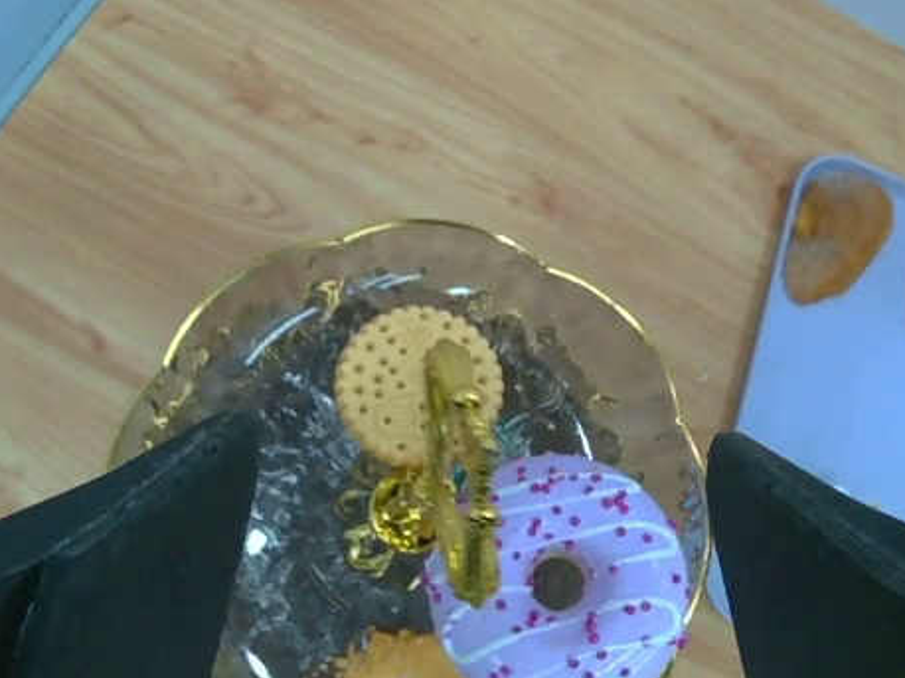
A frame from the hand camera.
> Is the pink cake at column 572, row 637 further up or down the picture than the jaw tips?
down
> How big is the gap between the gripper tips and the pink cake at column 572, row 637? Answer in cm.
~9.0cm
